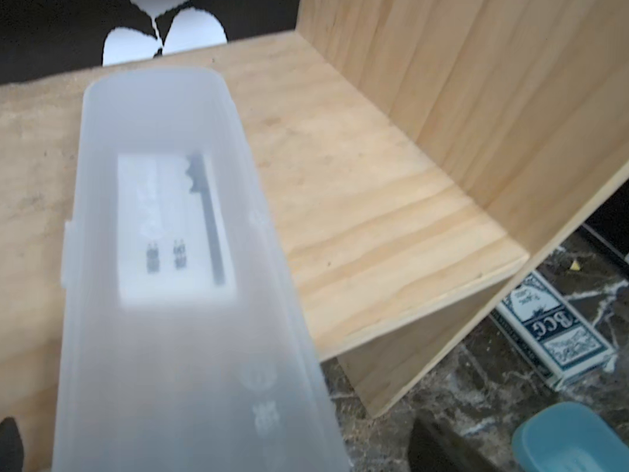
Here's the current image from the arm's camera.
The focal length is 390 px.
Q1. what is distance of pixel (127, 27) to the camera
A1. About 34.1 cm

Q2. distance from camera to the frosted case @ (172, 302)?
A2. About 12.9 cm

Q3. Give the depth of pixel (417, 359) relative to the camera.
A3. About 27.1 cm

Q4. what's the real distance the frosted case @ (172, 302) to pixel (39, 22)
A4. About 32.2 cm

